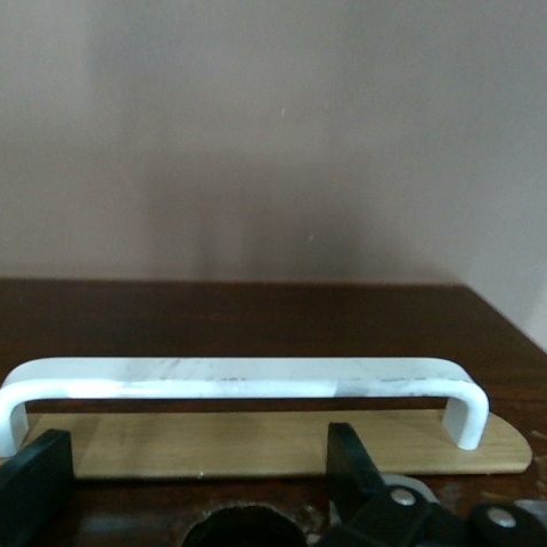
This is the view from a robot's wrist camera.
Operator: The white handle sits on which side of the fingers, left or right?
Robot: The white handle? left.
